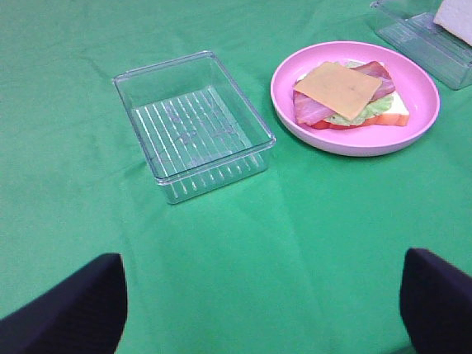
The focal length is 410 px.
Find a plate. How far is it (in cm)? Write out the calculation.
Position in the image: (373, 140)
Edge pixels: (271, 98), (439, 98)
Apparent size = 439 − 271 = 168 px
Actual size ≈ 20.8 cm
Depth = focal length × actual size ÷ apparent size = 410 × 20.8 ÷ 168 = 50.8 cm
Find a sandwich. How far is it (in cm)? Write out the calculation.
Position in the image: (355, 95)
Edge pixels: (293, 97), (398, 94)
Apparent size = √((398 − 293)² + (97 − 94)²) = 105 px
Actual size ≈ 13.5 cm
Depth = focal length × actual size ÷ apparent size = 410 × 13.5 ÷ 105 = 52.7 cm
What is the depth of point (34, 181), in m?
0.459
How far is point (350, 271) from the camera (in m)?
0.390
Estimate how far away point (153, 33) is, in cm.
65.6
